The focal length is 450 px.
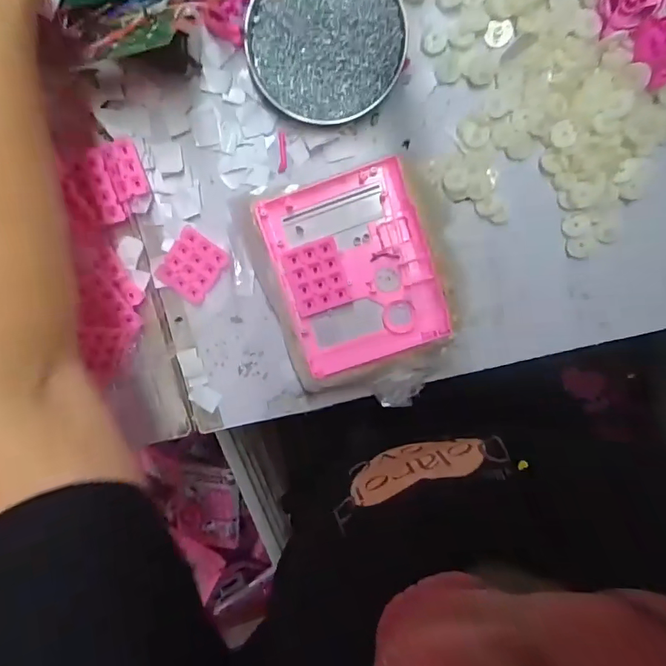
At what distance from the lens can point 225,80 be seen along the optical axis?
0.409 m

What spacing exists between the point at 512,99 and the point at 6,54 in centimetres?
38.1

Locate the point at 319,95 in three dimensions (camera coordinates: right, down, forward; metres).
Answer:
(-0.012, -0.213, 0.401)

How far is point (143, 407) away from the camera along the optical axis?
42.9cm

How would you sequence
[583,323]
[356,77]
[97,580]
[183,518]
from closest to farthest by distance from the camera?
[97,580] → [356,77] → [583,323] → [183,518]

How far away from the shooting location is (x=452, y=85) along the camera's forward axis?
413mm

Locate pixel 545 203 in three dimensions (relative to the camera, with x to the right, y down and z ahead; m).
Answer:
(0.197, -0.120, 0.414)

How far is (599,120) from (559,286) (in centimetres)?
15.1

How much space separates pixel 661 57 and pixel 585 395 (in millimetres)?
750

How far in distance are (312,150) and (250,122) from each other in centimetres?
6.2

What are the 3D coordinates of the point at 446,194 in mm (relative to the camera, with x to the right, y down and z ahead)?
(105, -129, 415)

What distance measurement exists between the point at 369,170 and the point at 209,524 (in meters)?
0.758

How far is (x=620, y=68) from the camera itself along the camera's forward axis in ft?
1.272

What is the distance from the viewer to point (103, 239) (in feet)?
1.295

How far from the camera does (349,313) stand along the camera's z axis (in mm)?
412

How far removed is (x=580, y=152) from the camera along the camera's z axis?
16.02 inches

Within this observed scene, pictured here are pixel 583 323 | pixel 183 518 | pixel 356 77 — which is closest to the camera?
pixel 356 77

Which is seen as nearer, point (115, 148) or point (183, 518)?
point (115, 148)

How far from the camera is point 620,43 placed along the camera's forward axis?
389mm

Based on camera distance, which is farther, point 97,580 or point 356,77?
point 356,77

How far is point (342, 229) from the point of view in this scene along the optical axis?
0.397 metres

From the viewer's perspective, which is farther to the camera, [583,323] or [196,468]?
[196,468]

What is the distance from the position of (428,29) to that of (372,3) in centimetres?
5.8
